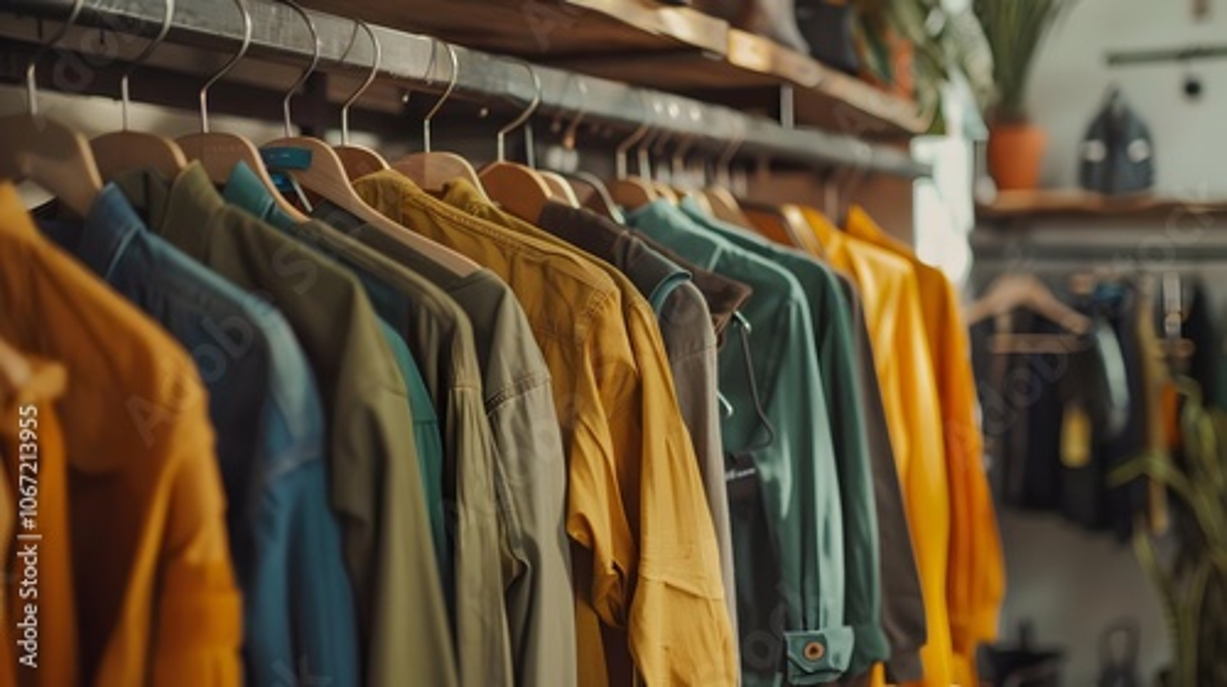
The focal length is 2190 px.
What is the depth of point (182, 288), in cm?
223.5
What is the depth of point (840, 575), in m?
3.04
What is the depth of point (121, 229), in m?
2.26
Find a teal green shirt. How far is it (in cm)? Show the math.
Position in the image: (840, 430)
Endpoints: (786, 249), (884, 656)
Size in the image = √((884 - 786)² + (656 - 249)²) = 419 px
Physical size ≈ 60.0 cm
Depth = focal length · physical size / size in the image = 2190 · 60.0 / 419 = 313.6 cm
